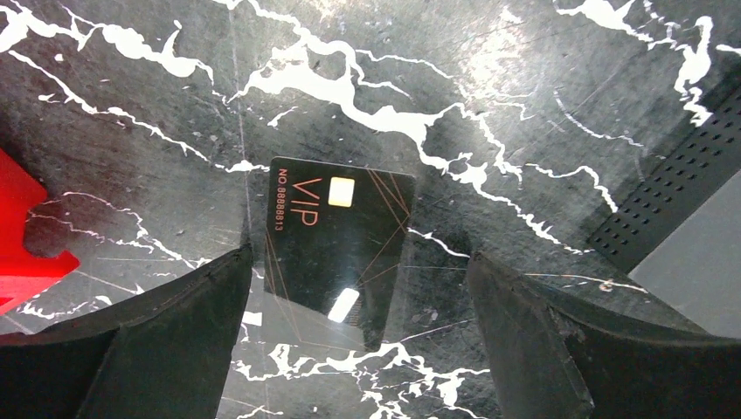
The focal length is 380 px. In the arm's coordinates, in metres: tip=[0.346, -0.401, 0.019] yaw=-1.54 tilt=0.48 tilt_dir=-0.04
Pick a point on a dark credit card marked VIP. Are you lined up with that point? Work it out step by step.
Dark credit card marked VIP: pixel (341, 205)
Spot straight below the gripper: (357, 254)
Error right in the image ≈ -0.006 m
Error up in the image ≈ 0.021 m
Image right, in the arm's axes = (cos(yaw), sin(yaw)) = (cos(-1.54), sin(-1.54)) = (0.031, -1.000)
Image up, in the arm's axes = (-sin(yaw), cos(yaw)) = (1.000, 0.031)
Move = error right × image right + error up × image up = -0.006 × (0.031, -1.000) + 0.021 × (1.000, 0.031) = (0.021, 0.007) m
New position = tip + move = (0.346, -0.401) + (0.021, 0.007) = (0.367, -0.394) m
Length of the move = √(0.021² + 0.007²) = 0.022 m
Lined up (within 0.02 m)? 0.022 ≥ 0.02, so no
